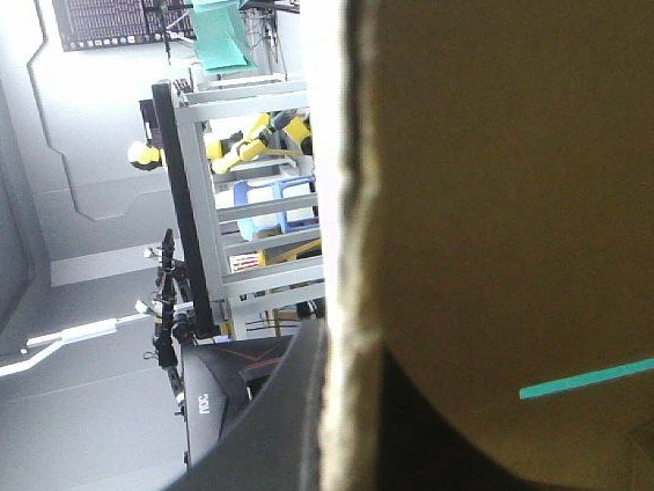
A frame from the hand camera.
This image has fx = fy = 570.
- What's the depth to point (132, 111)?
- About 4239 millimeters.
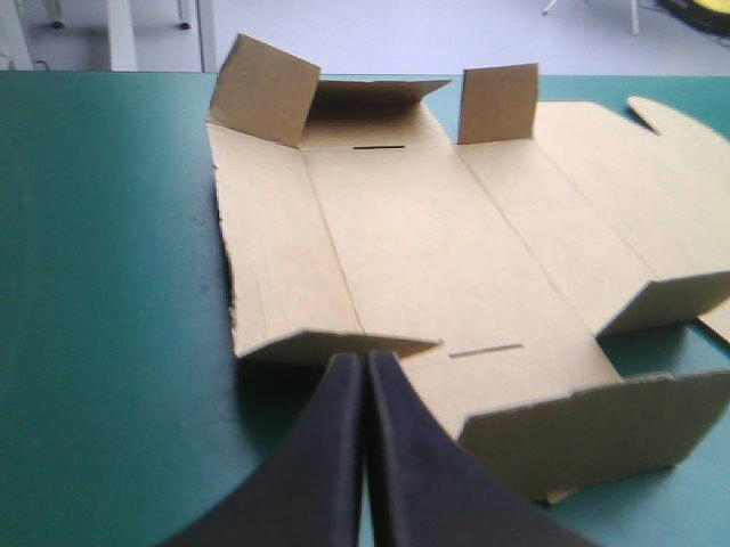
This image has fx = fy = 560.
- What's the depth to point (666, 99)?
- About 785 millimeters.
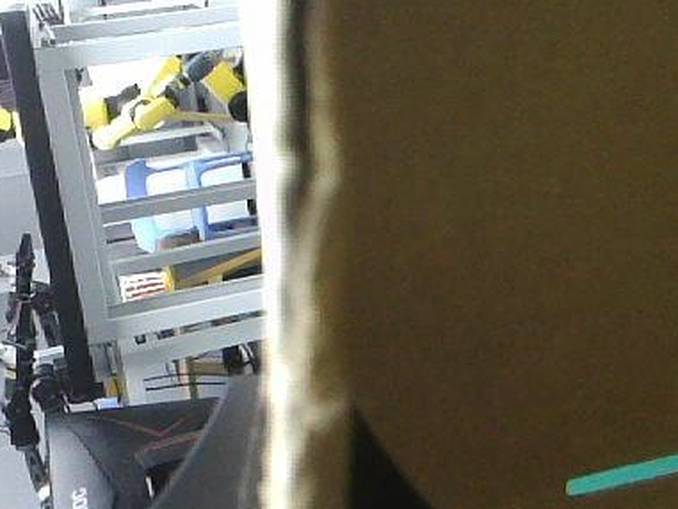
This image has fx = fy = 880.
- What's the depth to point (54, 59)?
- About 1399 millimeters.
